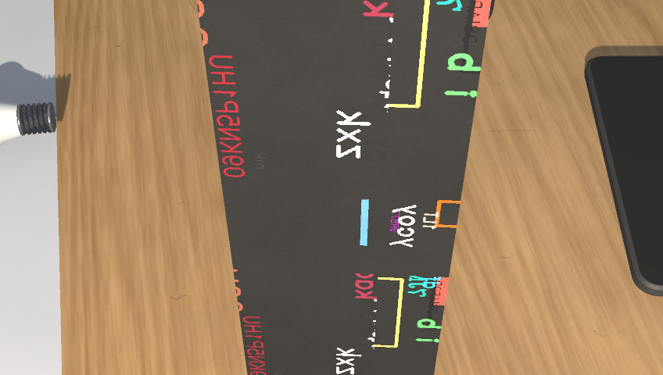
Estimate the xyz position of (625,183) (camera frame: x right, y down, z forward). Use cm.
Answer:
(15.0, -0.2, 51.1)

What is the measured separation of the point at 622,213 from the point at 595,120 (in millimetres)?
69

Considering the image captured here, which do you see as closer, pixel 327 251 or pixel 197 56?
pixel 327 251

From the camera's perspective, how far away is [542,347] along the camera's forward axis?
0.459m

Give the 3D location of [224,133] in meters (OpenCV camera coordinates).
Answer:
(-0.021, -0.011, 0.201)

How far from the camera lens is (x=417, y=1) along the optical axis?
17.3cm

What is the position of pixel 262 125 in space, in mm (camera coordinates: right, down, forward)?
(-14, -12, 199)

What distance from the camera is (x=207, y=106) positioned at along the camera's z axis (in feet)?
1.831

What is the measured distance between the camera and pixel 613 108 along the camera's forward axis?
1.786 ft

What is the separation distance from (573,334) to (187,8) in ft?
1.001

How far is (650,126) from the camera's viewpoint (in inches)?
21.11

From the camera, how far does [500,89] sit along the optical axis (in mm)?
566

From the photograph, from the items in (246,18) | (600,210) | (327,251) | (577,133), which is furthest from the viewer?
(577,133)

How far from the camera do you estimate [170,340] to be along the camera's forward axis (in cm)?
46.2

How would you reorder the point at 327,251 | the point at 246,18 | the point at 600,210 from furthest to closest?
the point at 600,210 → the point at 327,251 → the point at 246,18

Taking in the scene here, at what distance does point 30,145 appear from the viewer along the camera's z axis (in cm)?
54.0

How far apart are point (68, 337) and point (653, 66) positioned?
348mm

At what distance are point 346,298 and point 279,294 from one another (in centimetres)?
1.6

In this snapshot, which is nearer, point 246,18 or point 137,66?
point 246,18

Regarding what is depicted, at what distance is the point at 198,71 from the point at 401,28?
1.344 ft

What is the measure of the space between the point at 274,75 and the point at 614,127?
383 mm

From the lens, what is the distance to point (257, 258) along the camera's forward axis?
23.4cm

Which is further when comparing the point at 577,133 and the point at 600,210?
the point at 577,133
